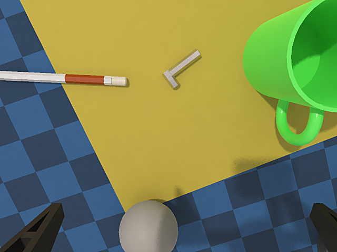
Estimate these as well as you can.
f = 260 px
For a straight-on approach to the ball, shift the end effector 3 cm to the left and 12 cm down.
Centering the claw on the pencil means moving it 11 cm to the left and 1 cm up.
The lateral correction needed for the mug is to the right.
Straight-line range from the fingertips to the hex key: 18 cm.
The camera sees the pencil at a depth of 26 cm.
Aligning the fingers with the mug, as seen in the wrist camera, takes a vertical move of 2 cm up.
